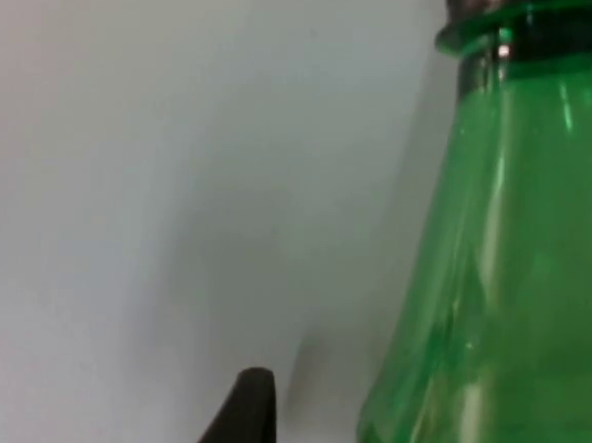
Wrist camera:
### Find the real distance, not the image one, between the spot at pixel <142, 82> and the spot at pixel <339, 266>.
roughly 5.7 centimeters

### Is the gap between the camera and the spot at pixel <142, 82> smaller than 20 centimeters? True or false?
true

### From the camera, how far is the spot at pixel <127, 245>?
roughly 13.4 centimeters

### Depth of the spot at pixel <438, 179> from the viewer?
roughly 12.7 centimeters

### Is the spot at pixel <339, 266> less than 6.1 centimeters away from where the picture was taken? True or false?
false

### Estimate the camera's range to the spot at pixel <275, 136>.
roughly 13.1 centimeters

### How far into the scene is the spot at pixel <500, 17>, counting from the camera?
roughly 11.5 centimeters

